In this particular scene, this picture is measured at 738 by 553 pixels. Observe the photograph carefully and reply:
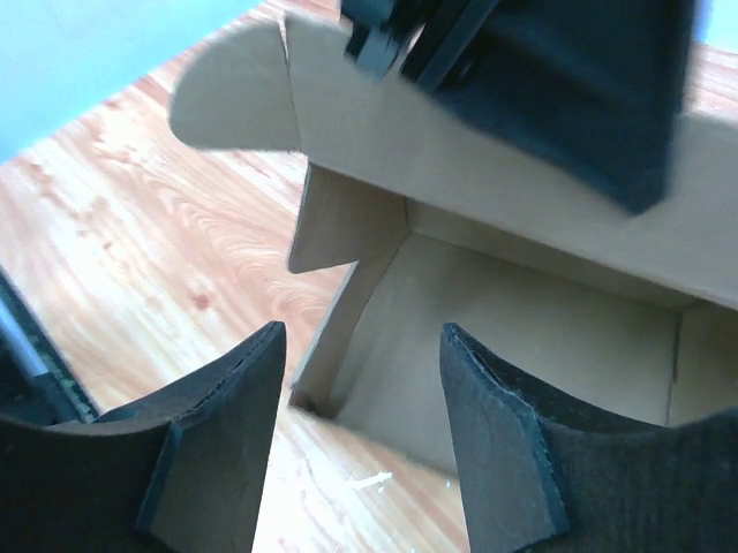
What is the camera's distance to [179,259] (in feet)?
1.397

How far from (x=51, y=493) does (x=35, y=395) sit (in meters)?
0.405

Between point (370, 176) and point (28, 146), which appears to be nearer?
point (370, 176)

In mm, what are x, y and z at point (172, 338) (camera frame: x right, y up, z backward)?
(-166, -55, -383)

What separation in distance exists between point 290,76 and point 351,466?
260 millimetres

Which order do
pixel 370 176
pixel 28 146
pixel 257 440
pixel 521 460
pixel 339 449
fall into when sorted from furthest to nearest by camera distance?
pixel 28 146 > pixel 339 449 > pixel 370 176 > pixel 257 440 > pixel 521 460

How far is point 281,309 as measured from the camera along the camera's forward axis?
0.387 metres

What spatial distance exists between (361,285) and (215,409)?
261 millimetres

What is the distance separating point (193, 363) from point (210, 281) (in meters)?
0.078

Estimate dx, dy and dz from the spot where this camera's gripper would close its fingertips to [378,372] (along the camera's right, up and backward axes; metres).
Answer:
(0.016, -0.056, -0.194)

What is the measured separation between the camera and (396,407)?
0.331 meters

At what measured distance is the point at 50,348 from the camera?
1.279ft

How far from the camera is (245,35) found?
144mm

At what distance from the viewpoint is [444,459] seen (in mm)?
312

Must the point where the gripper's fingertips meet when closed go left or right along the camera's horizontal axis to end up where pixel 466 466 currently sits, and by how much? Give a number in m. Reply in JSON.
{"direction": "right", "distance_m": 0.031}

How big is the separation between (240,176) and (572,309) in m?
0.345

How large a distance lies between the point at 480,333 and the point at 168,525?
0.303 metres

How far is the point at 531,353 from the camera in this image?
0.335m

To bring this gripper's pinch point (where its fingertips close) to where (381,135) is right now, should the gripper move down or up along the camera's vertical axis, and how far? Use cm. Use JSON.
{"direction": "up", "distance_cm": 6.9}

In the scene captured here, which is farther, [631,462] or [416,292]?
[416,292]

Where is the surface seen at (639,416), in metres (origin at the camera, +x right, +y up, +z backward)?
(0.188, -0.098, -0.306)

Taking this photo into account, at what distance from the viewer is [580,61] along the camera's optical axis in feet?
0.358

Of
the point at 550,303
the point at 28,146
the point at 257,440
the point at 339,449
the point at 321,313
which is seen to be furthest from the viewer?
the point at 28,146

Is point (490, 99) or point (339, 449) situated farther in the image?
point (339, 449)

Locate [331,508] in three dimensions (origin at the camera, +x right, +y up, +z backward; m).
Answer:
(-0.023, -0.160, -0.303)

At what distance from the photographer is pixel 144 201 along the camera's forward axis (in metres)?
0.471

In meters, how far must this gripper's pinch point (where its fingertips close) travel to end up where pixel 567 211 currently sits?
0.086
